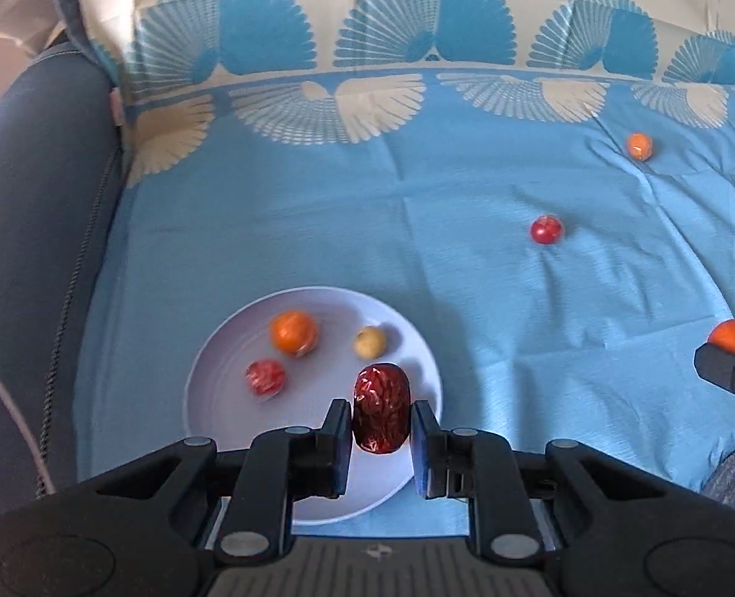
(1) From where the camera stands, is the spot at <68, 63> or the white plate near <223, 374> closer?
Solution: the white plate near <223, 374>
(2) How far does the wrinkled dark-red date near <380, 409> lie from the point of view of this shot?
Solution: 0.15 m
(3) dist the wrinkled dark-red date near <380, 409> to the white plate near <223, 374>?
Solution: 0.25 m
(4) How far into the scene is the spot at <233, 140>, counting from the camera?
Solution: 0.57 m
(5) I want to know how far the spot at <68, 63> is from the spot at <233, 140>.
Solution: 0.28 m
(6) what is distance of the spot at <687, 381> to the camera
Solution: 0.35 m
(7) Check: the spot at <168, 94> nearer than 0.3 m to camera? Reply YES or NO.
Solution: NO
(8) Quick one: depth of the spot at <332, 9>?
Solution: 0.54 m
